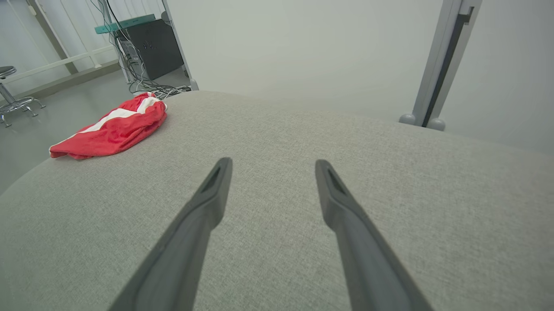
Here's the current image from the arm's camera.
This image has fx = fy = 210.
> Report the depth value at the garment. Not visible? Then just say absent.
37.3 cm
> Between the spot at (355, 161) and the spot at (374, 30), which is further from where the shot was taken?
the spot at (374, 30)
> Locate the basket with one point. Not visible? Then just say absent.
absent
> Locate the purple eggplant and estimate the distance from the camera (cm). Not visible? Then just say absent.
absent
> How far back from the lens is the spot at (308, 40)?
63.1 cm
